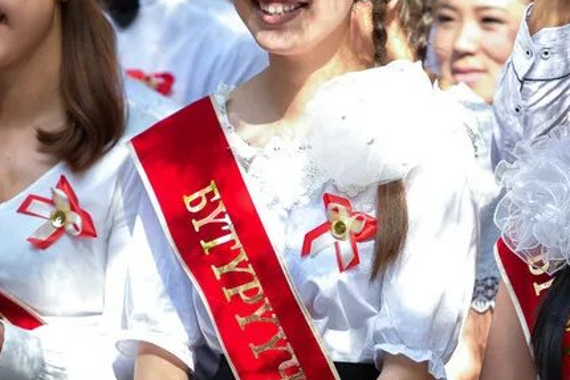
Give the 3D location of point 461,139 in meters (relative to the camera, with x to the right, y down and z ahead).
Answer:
(0.35, -0.10, 6.97)

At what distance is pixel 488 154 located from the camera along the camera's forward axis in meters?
7.72

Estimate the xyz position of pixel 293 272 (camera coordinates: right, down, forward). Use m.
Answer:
(0.02, 0.16, 6.74)

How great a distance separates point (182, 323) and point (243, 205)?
26 cm

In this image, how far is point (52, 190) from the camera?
23.8 ft

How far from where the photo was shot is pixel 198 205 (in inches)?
272

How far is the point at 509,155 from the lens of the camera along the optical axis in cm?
715

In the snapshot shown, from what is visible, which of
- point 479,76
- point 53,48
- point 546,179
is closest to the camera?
point 546,179

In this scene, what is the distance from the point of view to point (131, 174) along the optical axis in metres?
7.29

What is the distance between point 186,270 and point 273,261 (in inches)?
7.7

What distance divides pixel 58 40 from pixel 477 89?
5.49 ft

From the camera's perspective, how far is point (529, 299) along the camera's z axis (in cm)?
650

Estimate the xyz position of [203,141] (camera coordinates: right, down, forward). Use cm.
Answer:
(-16, -10, 703)

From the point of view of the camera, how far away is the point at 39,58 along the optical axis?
7.69m

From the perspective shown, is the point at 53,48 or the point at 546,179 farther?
the point at 53,48

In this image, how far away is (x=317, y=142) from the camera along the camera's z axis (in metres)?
6.73

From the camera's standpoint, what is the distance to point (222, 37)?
10.1 metres

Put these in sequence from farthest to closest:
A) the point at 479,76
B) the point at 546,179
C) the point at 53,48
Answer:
the point at 479,76 > the point at 53,48 > the point at 546,179

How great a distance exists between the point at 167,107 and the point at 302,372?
1629 millimetres

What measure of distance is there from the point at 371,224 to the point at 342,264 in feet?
0.32

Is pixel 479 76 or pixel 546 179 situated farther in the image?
pixel 479 76

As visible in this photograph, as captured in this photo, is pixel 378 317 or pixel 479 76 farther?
pixel 479 76

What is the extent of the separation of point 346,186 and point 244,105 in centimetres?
55
